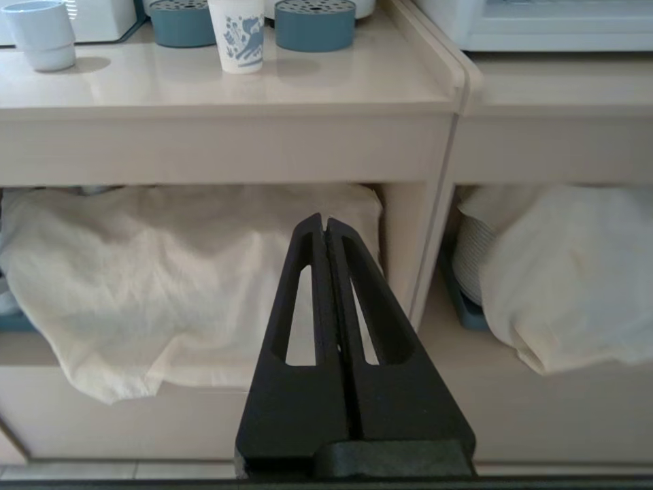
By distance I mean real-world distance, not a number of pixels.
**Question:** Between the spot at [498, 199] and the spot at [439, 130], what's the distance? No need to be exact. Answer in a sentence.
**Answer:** The distance separating the spot at [498, 199] and the spot at [439, 130] is roughly 31 centimeters.

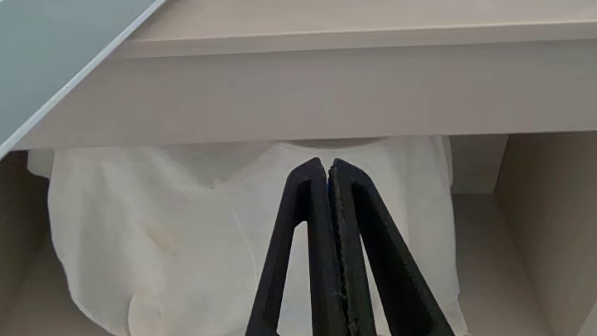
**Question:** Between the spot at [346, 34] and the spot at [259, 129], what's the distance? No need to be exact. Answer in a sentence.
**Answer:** The distance separating the spot at [346, 34] and the spot at [259, 129] is roughly 11 centimeters.

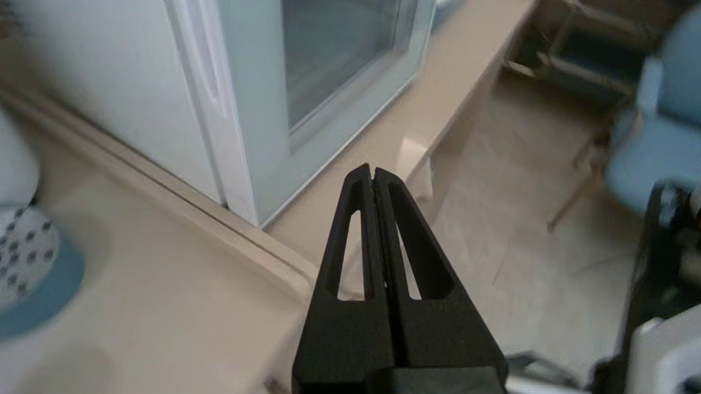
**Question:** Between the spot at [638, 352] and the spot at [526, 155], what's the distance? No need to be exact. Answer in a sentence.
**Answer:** The distance separating the spot at [638, 352] and the spot at [526, 155] is roughly 151 centimeters.

